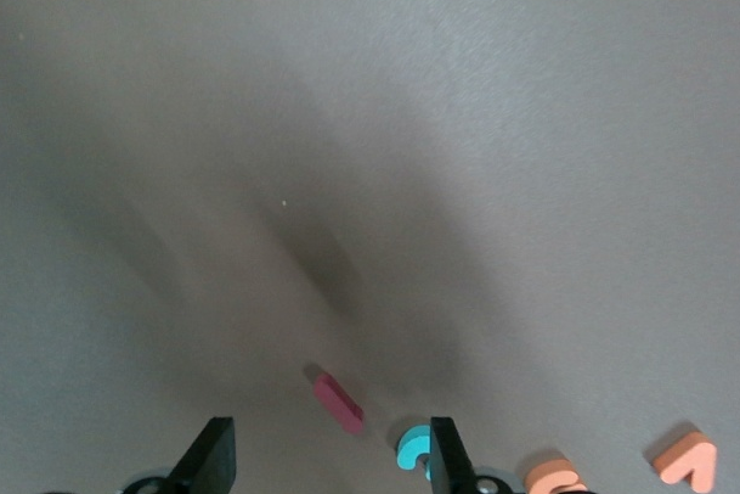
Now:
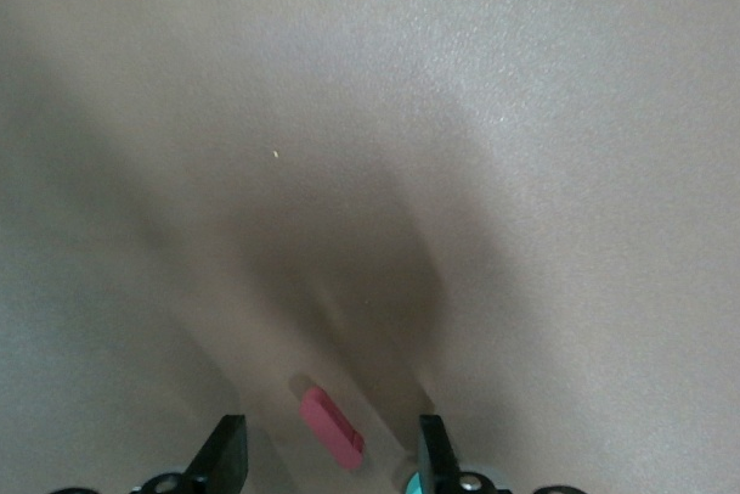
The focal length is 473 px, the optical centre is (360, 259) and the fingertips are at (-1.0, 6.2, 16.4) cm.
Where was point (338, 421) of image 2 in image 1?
[342, 398]
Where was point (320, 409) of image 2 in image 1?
[328, 389]
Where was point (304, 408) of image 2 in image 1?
[316, 389]
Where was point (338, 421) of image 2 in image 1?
[342, 398]
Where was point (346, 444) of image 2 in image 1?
[350, 415]
